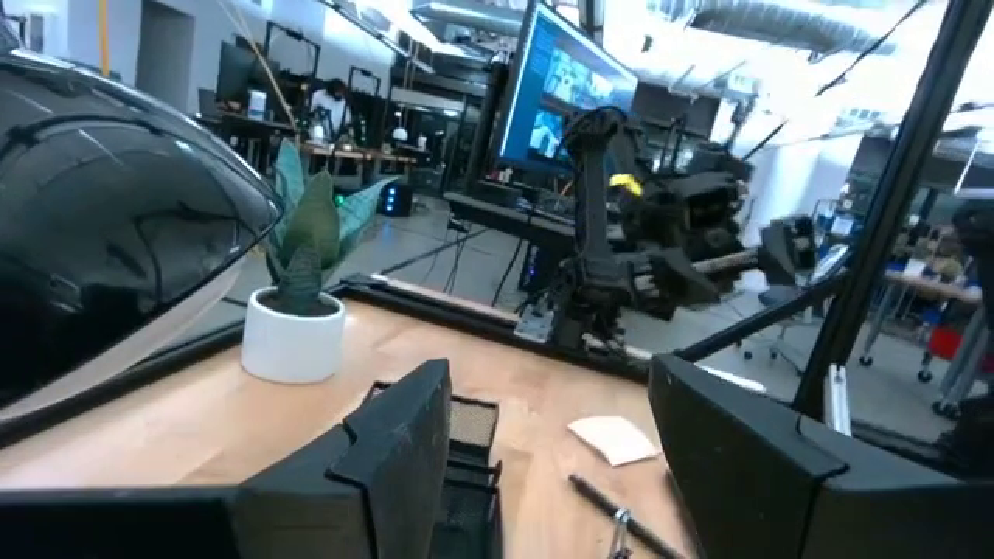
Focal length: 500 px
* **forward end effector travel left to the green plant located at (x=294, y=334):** 35 cm.
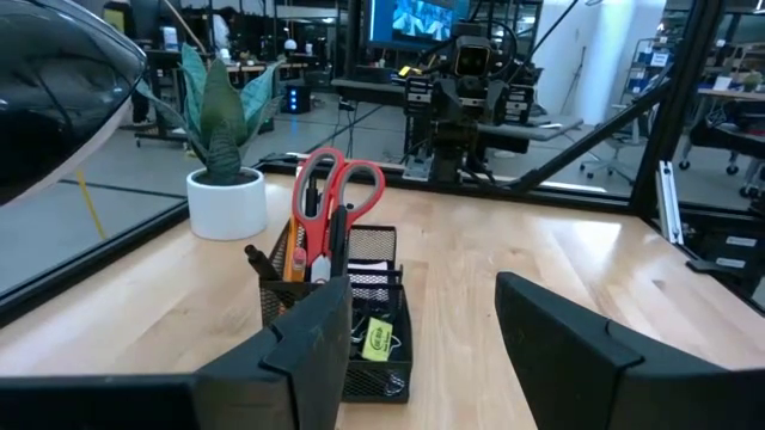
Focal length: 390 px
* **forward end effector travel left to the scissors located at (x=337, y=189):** 20 cm.
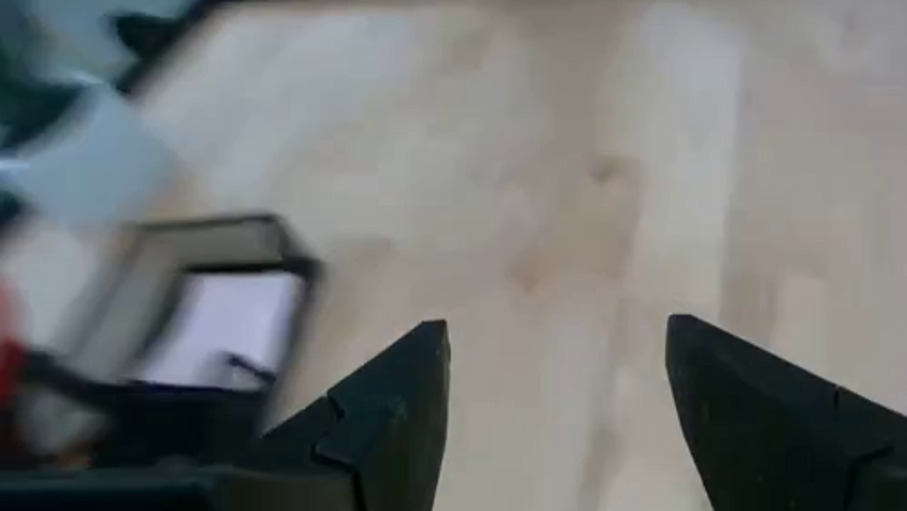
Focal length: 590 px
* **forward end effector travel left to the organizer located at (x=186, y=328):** 22 cm.
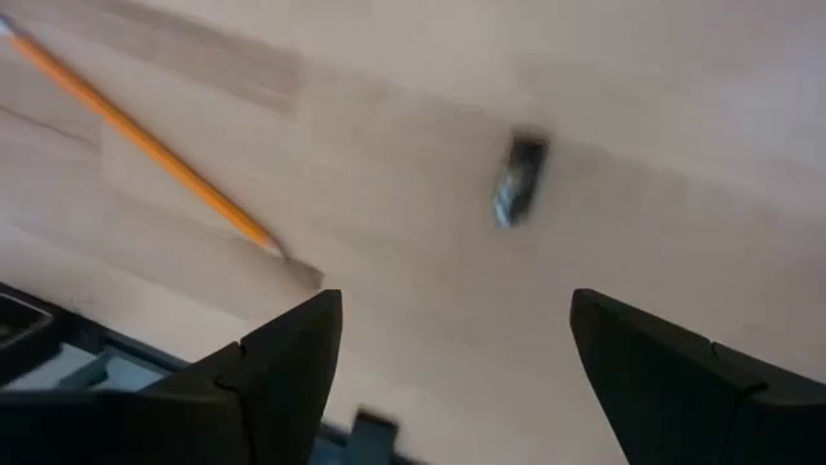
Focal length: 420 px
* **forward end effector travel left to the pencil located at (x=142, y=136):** 11 cm.
